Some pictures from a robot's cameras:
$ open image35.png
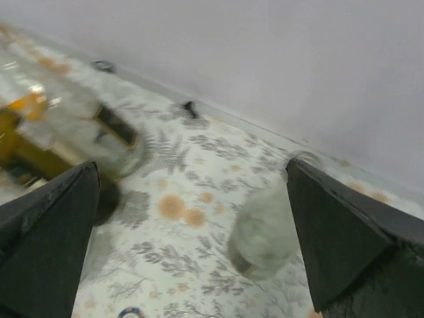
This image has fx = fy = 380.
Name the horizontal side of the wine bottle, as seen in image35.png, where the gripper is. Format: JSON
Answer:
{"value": "right"}
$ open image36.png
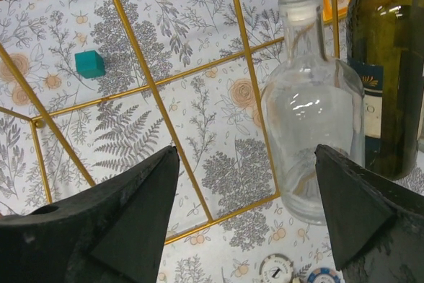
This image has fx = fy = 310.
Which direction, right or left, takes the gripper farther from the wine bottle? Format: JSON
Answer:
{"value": "left"}
